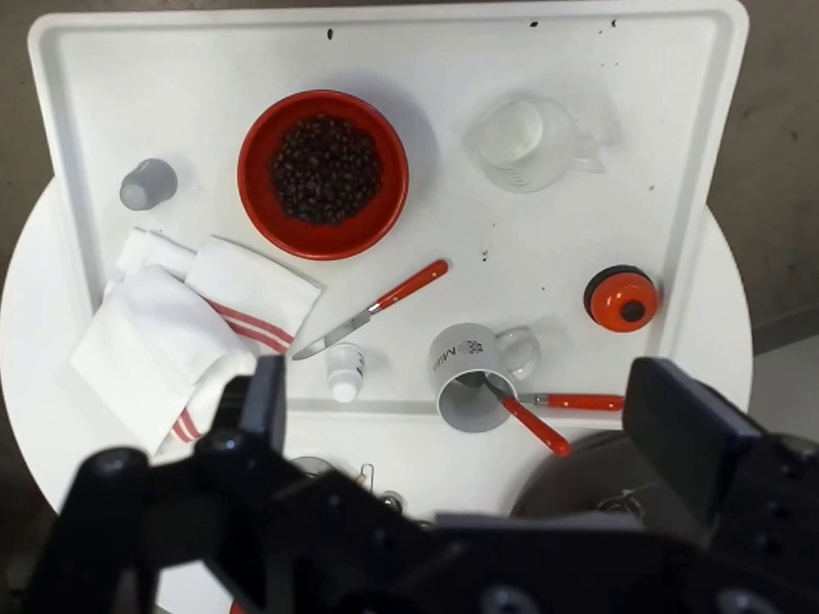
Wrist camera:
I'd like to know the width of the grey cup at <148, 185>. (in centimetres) roughly 4.5 cm
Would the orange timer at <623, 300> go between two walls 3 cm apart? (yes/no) no
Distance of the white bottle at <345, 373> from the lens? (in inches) roughly 28.8 in
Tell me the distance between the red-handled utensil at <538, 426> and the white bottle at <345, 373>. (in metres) roughly 0.220 m
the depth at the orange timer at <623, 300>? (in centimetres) roughly 64.7 cm
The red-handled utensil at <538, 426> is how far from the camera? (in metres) roughly 0.644 m
